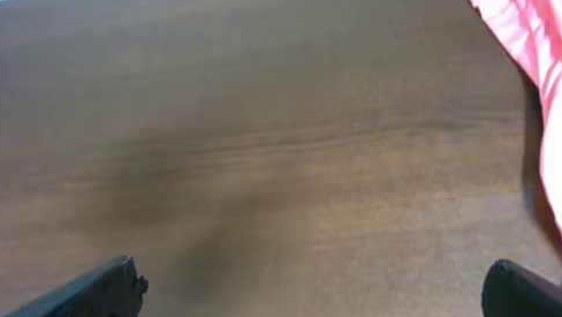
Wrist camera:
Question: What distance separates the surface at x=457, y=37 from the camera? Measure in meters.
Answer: 0.422 m.

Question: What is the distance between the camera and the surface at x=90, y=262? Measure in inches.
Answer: 14.7 in.

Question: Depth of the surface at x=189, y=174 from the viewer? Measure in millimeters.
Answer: 401 mm.

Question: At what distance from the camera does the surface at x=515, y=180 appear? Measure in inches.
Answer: 12.5 in.

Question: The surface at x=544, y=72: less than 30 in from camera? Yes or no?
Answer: Yes.

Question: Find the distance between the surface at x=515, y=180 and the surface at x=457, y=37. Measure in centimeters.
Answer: 19.4 cm.

